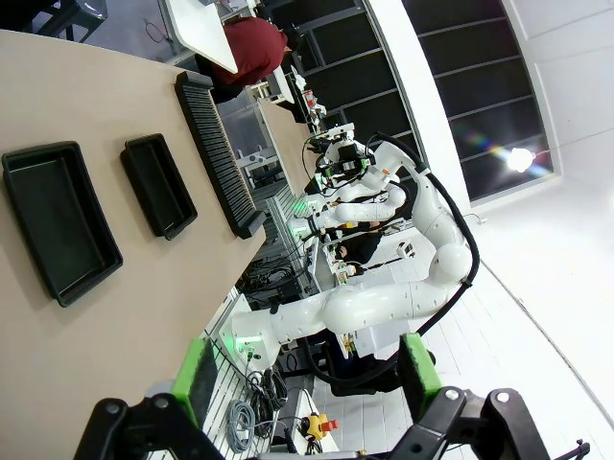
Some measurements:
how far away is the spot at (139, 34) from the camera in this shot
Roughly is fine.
2.36 m.
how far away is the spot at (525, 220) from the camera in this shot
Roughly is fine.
4.15 m.
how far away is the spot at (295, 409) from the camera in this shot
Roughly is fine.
1.17 m.
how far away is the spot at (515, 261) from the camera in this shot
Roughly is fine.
3.58 m.
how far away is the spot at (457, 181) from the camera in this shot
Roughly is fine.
5.09 m.
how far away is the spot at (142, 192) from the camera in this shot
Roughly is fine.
0.55 m.
